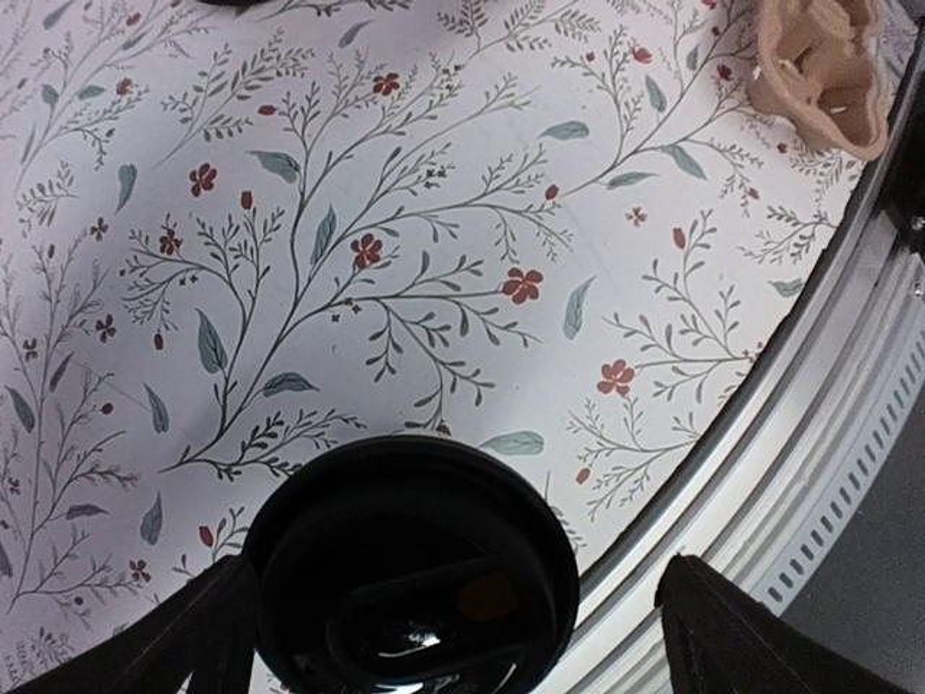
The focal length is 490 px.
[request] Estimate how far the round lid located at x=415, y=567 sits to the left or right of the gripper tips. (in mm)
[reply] Around 10 mm left.
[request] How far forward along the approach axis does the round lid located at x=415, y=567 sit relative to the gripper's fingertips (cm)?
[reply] I'd say 1.1 cm.
